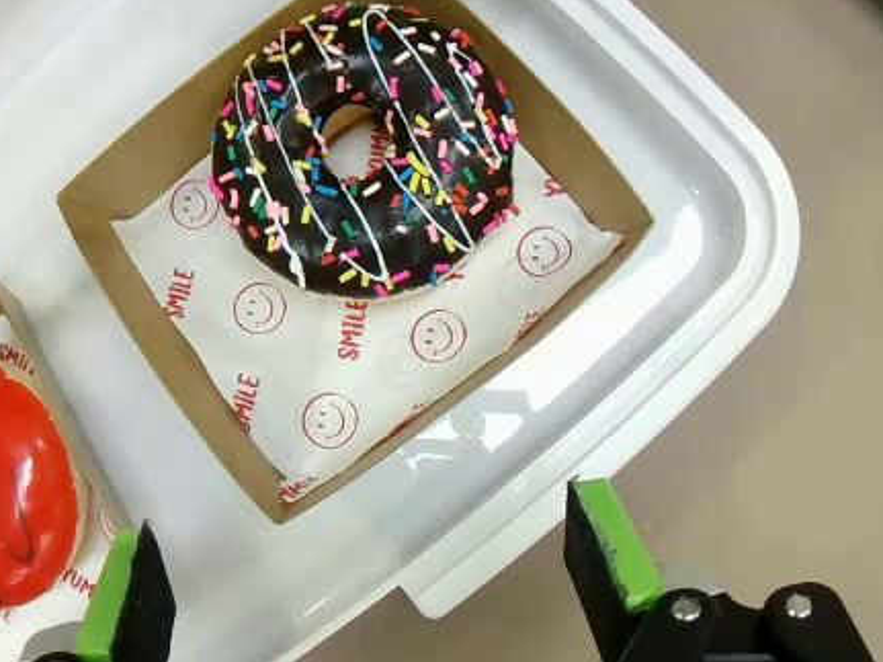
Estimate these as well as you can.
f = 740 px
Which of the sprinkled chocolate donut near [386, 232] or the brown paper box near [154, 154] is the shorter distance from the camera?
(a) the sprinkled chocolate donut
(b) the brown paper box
a
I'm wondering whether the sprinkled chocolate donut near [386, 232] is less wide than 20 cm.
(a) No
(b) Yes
b
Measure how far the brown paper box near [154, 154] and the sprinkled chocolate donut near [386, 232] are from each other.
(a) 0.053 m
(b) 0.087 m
b
